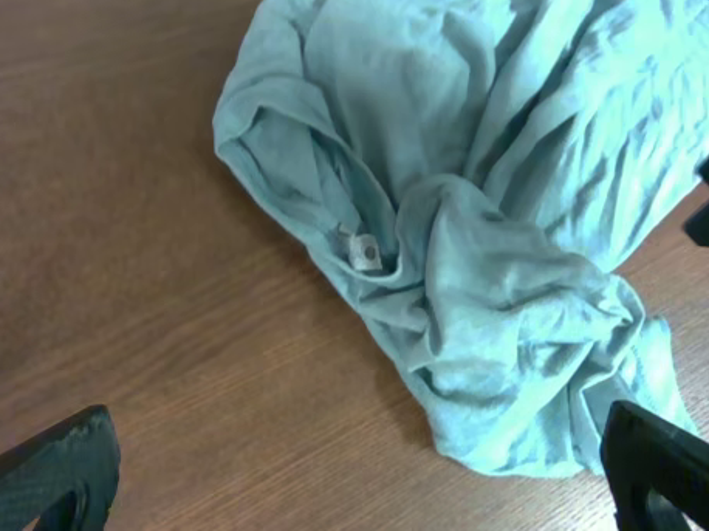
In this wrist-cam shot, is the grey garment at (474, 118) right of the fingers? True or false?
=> true
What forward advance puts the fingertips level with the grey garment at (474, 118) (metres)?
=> 0.253
